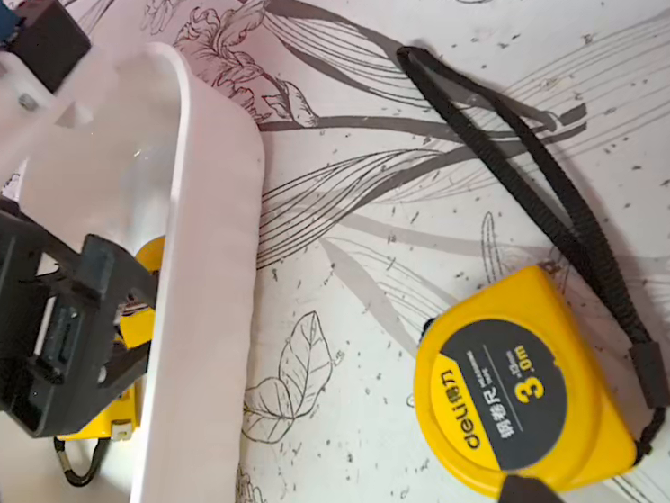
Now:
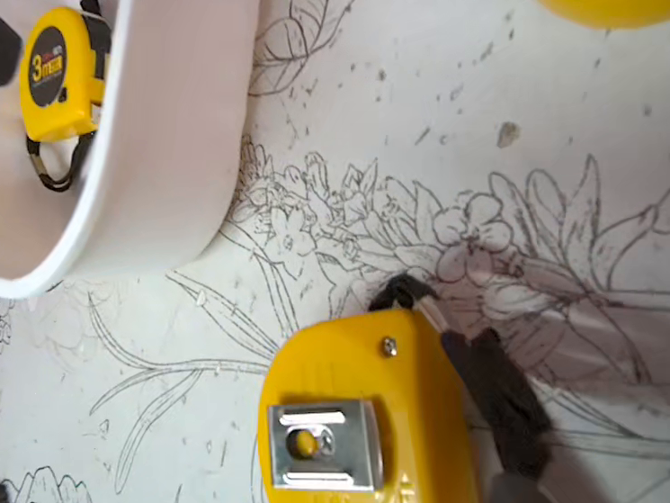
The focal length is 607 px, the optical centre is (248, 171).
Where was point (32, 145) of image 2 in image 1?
[59, 443]
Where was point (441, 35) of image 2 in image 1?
[391, 438]
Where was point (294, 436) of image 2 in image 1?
out of view
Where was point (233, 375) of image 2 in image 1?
out of view
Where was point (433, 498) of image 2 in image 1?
out of view
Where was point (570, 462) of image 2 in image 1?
out of view
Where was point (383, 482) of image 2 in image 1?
out of view
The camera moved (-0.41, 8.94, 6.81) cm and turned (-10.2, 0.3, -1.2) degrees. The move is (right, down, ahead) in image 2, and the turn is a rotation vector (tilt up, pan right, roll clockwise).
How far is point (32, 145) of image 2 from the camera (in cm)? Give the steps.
In image 1: (59, 443)
Lens distortion: small, but non-square pixels can throw off triangulation
Depth ≈ 30.4 cm
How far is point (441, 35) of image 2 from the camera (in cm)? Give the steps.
In image 1: (391, 438)
Lens distortion: small, but non-square pixels can throw off triangulation
Depth ≈ 17.3 cm
